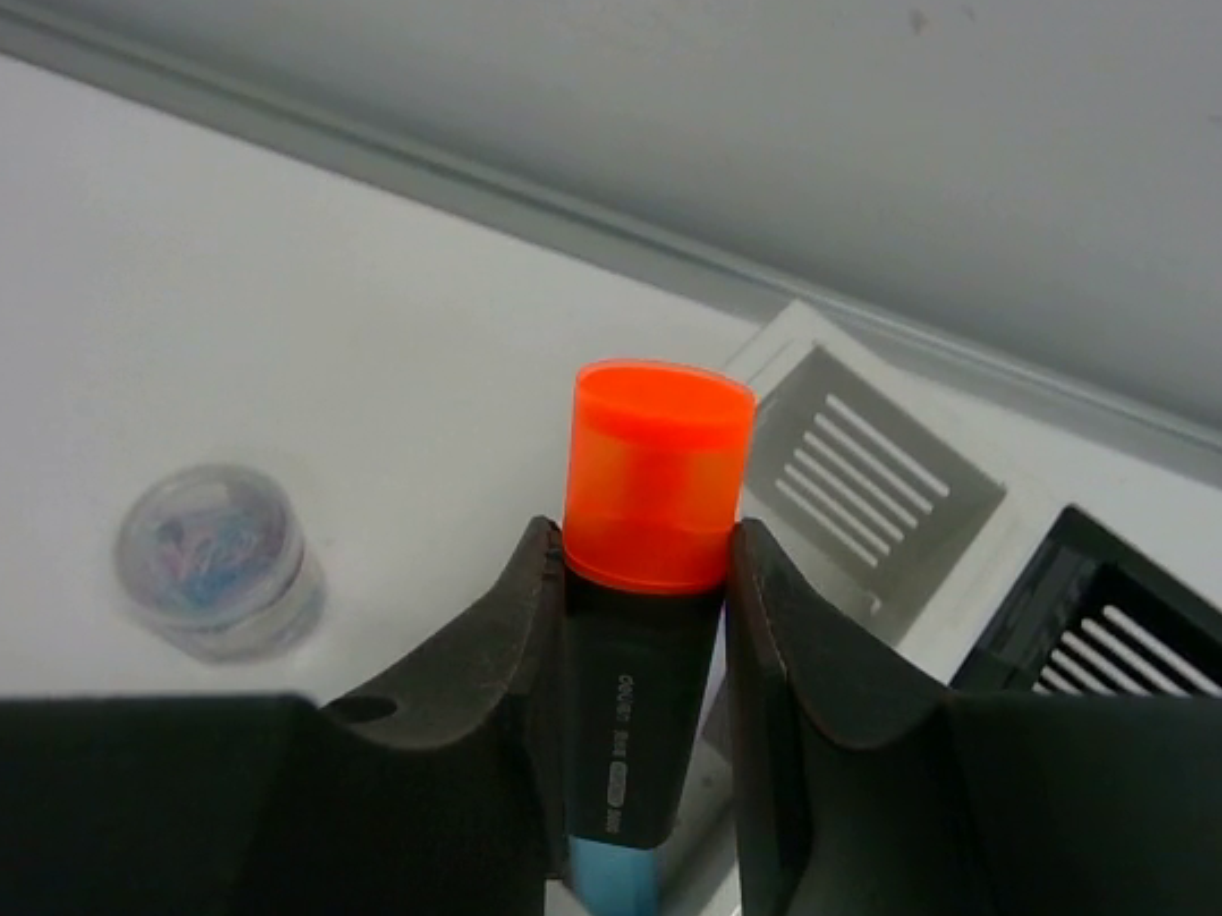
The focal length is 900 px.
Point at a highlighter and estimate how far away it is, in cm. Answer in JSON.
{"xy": [660, 431], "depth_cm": 12.3}
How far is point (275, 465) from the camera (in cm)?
37.5
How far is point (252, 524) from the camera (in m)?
0.311
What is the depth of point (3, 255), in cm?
40.8
